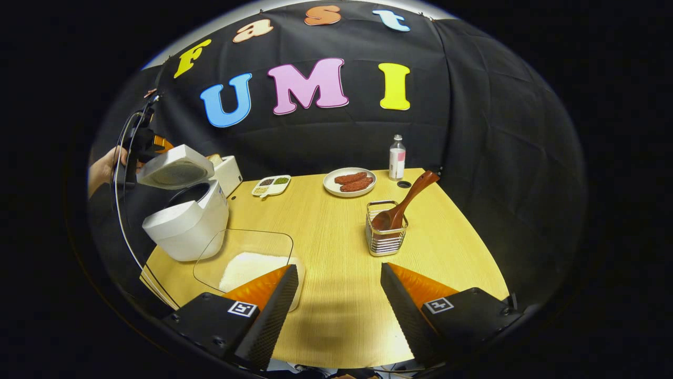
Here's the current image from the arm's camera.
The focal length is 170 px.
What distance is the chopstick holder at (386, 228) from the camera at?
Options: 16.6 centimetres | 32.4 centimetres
32.4 centimetres
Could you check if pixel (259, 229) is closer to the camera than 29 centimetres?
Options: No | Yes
No
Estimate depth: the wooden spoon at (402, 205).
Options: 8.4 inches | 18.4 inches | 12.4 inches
12.4 inches
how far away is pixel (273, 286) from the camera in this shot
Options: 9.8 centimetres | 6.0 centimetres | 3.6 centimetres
9.8 centimetres
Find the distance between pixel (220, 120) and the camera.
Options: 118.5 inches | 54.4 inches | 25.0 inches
25.0 inches
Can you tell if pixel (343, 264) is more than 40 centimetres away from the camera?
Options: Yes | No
No
